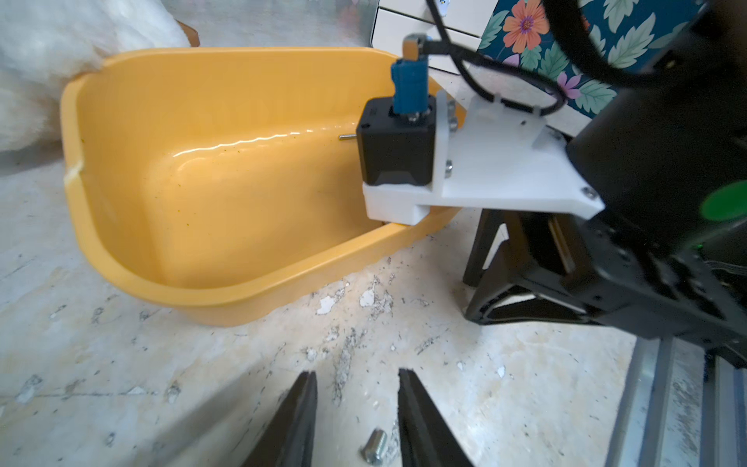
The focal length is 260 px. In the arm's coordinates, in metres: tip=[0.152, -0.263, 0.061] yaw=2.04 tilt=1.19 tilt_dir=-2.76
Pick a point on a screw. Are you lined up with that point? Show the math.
Screw: at (372, 451)
Where the gripper would land if it went straight down: (341, 409)
Offset right in the picture ≈ 0.016 m
Offset up in the picture ≈ -0.016 m
Picture right, in the arm's axes = (cos(yaw), sin(yaw)) = (cos(2.04), sin(2.04)) = (-0.452, 0.892)
Picture up, in the arm's axes = (-sin(yaw), cos(yaw)) = (-0.892, -0.452)
Move = offset right × picture right + offset up × picture up = 0.016 × (-0.452, 0.892) + (-0.016) × (-0.892, -0.452) = (0.007, 0.022) m
New position = tip + move = (0.152, -0.263) + (0.007, 0.022) = (0.159, -0.241) m
Length of the move = √(0.007² + 0.022²) = 0.023 m
Lined up (within 0.02 m)? 0.023 ≥ 0.02, so no
